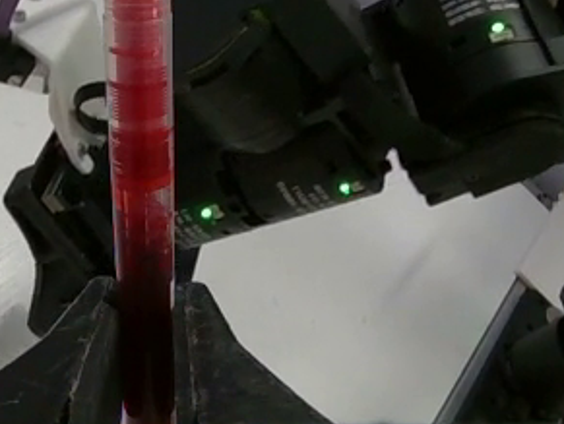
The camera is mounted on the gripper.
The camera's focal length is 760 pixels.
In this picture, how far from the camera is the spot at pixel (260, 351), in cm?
Close to 51.1 centimeters.
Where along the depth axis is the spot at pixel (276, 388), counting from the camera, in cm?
About 9.2 centimeters.
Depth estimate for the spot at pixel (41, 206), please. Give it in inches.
Estimated at 12.0 inches.
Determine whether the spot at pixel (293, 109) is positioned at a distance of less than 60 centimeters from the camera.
yes
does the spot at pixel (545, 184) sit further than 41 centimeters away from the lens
yes
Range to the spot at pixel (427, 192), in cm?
Close to 29.2 centimeters.
